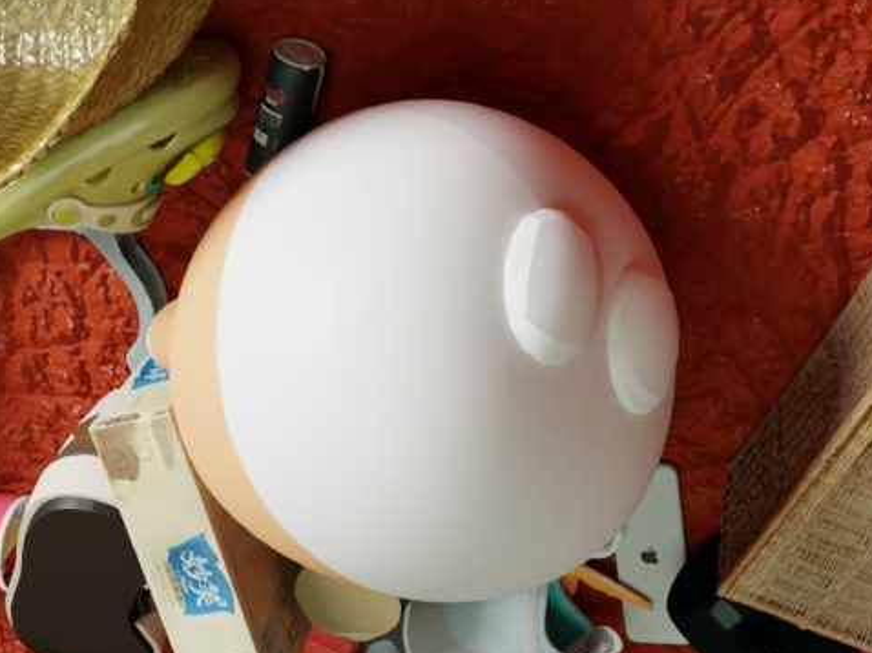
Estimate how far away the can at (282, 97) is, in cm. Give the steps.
Opposite edges: (286, 37), (255, 173)
True span parallel to the image plane ≈ 7.9 cm
Span in pixels = √((286 - 255)² + (173 - 37)²) = 139 px
Focal length ≈ 1670 px
Depth = focal length · true span / span in pixels = 1670 · 7.9 / 139 = 94.9 cm
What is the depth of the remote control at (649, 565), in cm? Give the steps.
Opposite edges: (660, 465), (658, 644)
True span parallel to the image plane ≈ 11.6 cm
Span in pixels = √((660 - 658)² + (644 - 465)²) = 179 px
Depth = focal length · true span / span in pixels = 1670 · 11.6 / 179 = 108.2 cm
